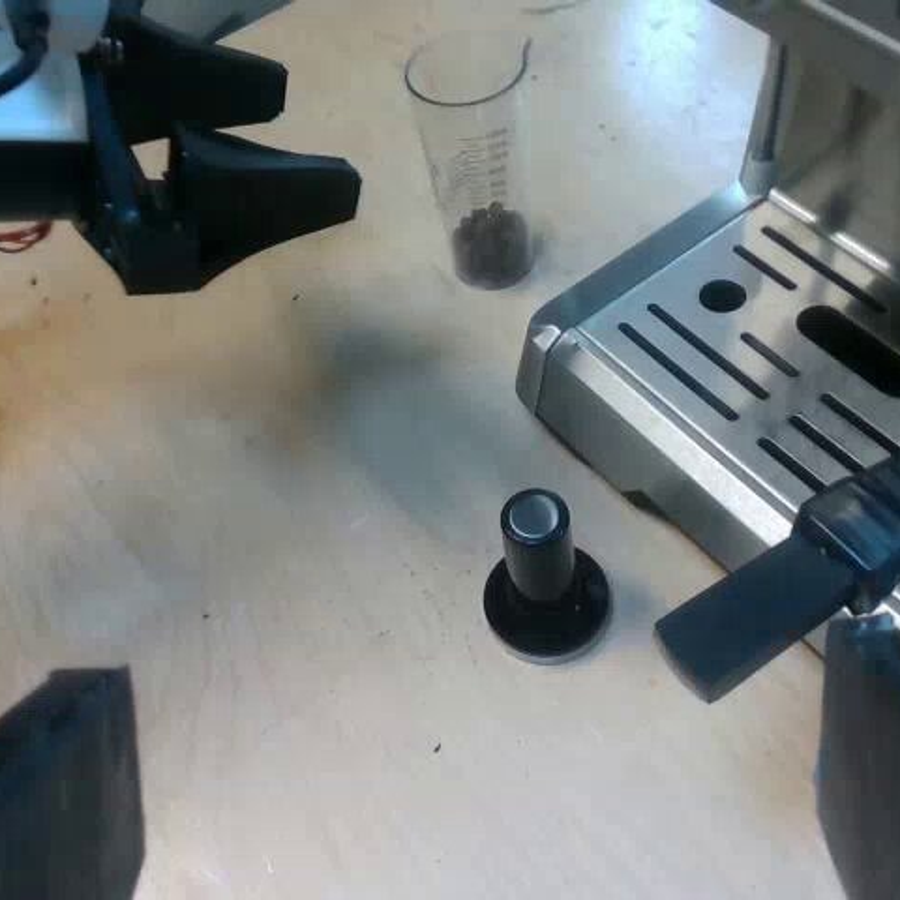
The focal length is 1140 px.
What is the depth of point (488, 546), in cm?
48.2
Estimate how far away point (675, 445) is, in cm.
43.4
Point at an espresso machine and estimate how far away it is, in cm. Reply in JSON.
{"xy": [591, 338], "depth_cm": 46.6}
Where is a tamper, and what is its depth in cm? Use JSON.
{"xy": [544, 582], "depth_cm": 42.5}
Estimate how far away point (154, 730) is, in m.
0.456
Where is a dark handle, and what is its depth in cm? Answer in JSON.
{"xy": [816, 582], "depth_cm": 27.9}
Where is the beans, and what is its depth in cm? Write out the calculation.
Pixel: (492, 244)
Edges: (452, 245), (531, 245)
Size in the image = 531 − 452 = 79 px
True size ≈ 3.9 cm
Depth = focal length × true size / size in the image = 1140 × 3.9 / 79 = 56.3 cm
